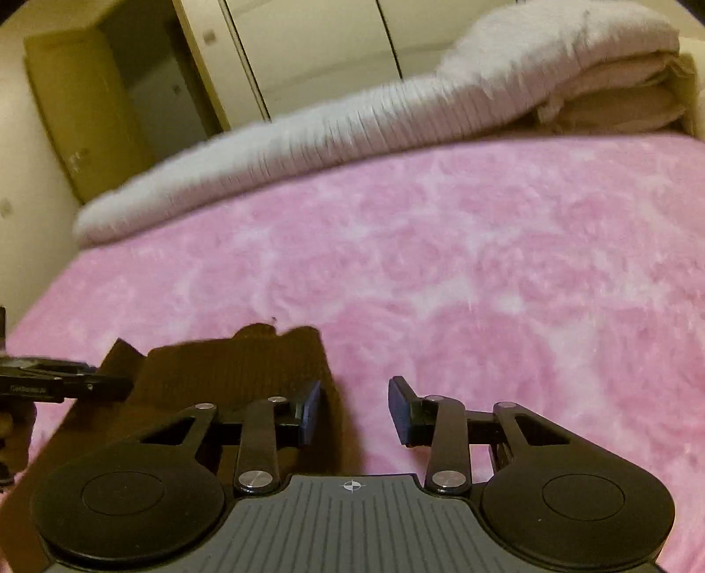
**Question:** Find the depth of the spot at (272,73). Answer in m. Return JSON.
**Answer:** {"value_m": 1.479}

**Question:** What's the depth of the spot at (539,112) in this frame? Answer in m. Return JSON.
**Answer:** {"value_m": 0.495}

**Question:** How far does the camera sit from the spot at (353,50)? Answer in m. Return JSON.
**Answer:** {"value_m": 1.367}

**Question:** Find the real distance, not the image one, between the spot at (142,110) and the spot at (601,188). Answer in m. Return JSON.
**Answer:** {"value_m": 3.318}

